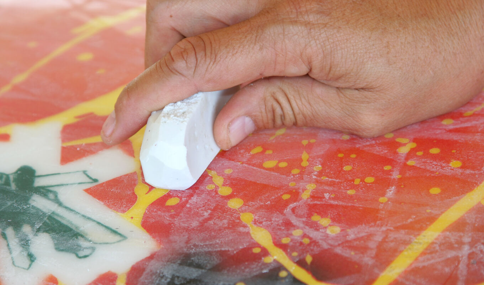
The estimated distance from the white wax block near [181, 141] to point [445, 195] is four inches.
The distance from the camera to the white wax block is ten inches.
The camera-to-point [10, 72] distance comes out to fifteen inches.
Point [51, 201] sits eleven inches from the camera.
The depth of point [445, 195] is ten inches.
